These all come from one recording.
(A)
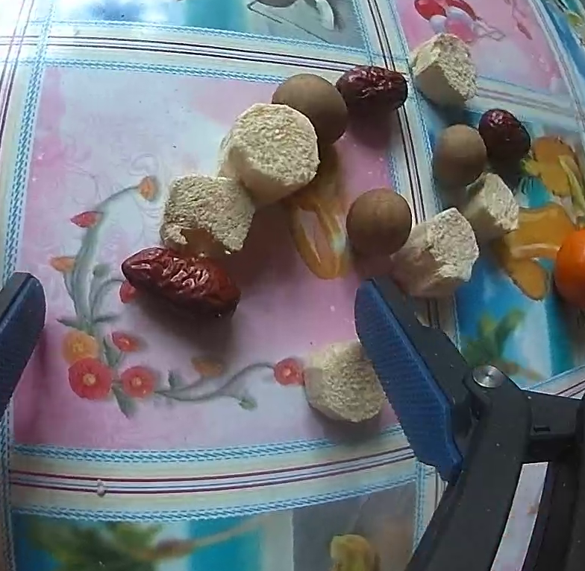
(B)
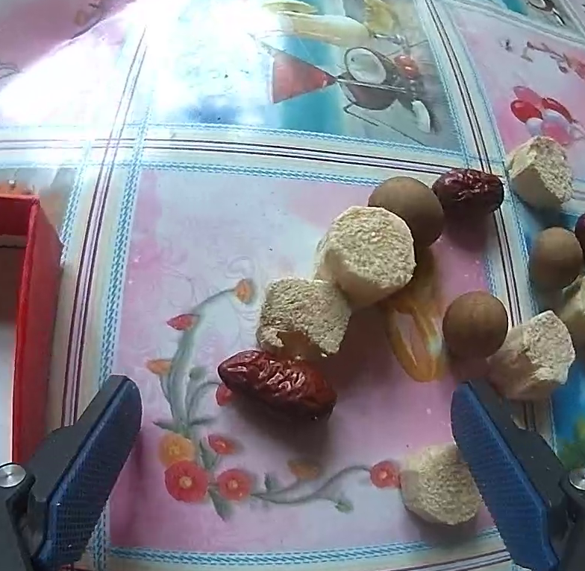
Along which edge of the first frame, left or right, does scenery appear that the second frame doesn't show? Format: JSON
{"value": "right"}
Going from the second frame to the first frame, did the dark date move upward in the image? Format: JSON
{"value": "yes"}
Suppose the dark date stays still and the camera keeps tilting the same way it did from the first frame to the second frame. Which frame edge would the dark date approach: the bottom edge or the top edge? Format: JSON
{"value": "the bottom edge"}
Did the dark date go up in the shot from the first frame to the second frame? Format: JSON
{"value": "no"}
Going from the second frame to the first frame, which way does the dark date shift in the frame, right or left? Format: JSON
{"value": "left"}
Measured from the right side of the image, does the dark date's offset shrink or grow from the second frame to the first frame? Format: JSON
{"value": "grow"}
